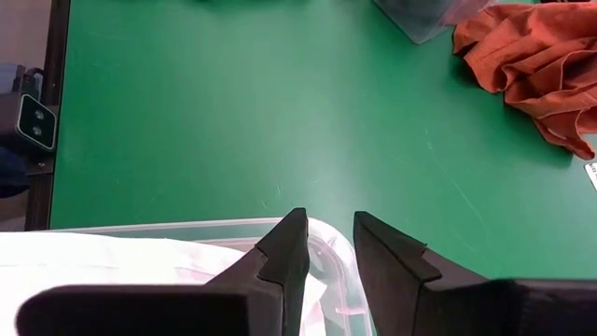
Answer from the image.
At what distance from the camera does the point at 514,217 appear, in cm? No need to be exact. ~35 cm.
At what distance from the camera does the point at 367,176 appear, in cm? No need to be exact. ~35 cm.
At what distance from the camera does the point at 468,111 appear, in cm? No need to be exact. ~41 cm.
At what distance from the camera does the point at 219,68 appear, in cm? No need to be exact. ~38 cm.
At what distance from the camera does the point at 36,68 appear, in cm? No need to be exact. ~33 cm.
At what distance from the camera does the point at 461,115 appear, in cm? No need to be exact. ~40 cm.
